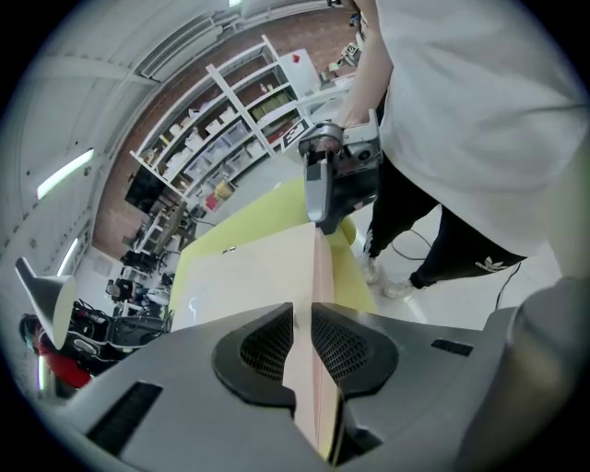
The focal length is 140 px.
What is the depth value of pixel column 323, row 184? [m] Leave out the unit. 0.169
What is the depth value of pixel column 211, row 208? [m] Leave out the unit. 2.537
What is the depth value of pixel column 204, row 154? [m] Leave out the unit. 2.175
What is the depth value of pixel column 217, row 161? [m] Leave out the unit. 2.375
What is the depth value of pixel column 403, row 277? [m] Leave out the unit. 0.880
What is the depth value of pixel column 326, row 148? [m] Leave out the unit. 0.173
